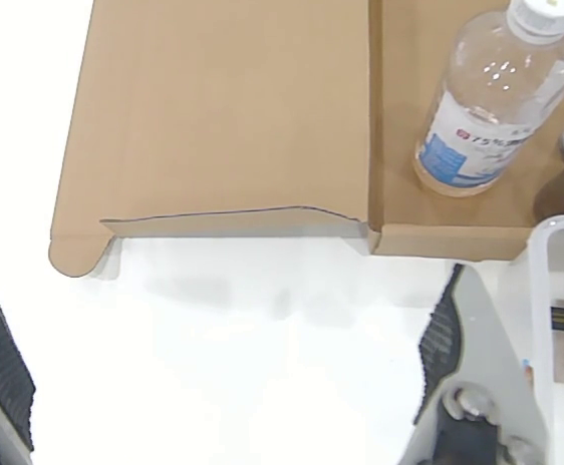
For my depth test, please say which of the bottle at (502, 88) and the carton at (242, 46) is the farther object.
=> The carton.
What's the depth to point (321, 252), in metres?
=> 0.389 m.
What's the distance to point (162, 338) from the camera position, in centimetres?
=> 38.0 cm.
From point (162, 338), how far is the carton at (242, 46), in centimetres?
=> 24.9 cm.
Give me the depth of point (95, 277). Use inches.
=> 15.7 in.
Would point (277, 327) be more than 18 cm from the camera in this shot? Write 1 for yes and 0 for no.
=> 1
